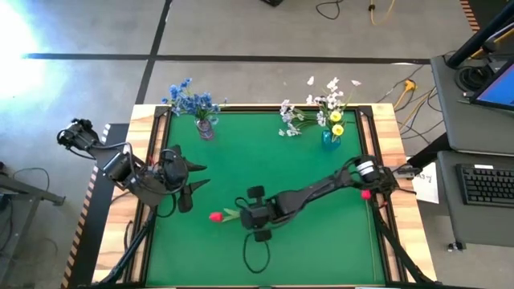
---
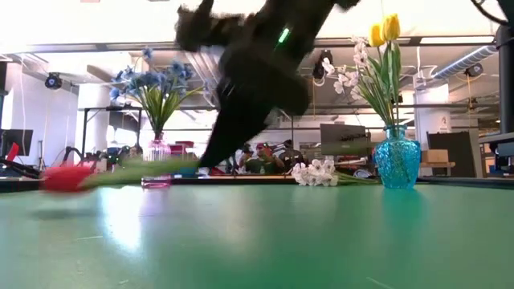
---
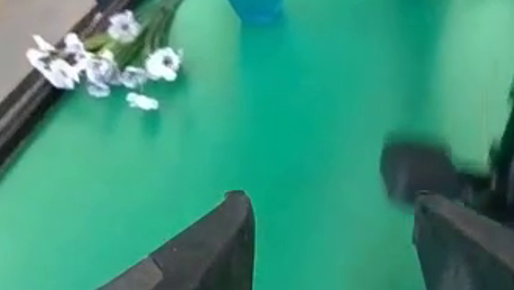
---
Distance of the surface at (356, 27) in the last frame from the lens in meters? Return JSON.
{"answer_m": 0.600}

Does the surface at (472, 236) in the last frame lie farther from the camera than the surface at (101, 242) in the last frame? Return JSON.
{"answer": false}

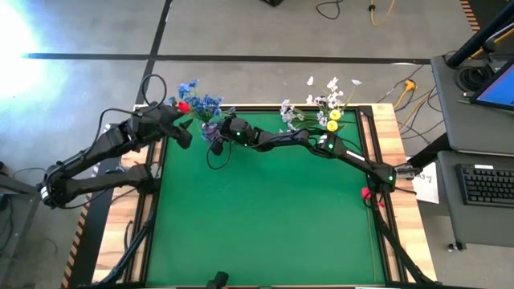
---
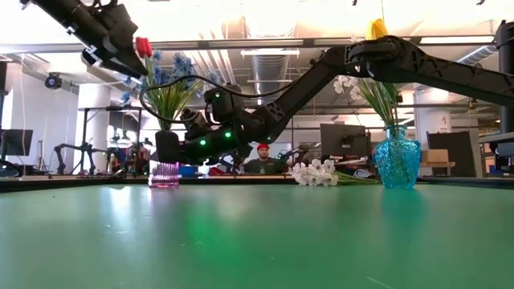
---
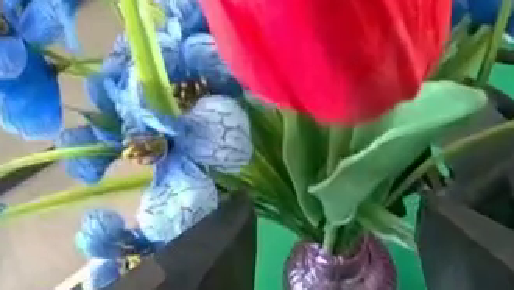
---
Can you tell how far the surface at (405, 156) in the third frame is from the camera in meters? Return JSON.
{"answer_m": 0.304}

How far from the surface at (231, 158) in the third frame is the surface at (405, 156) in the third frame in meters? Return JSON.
{"answer_m": 0.225}

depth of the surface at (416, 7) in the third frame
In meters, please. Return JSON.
{"answer_m": 0.608}

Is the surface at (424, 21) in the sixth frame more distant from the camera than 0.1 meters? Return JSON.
{"answer": false}

